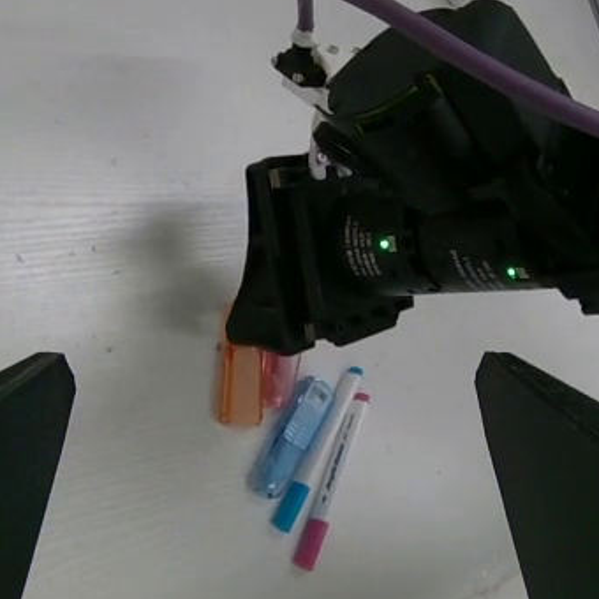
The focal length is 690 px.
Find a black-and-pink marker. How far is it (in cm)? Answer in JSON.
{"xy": [312, 541], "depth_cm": 42.9}
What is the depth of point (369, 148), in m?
0.252
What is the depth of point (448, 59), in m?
0.217
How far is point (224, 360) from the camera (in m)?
0.436
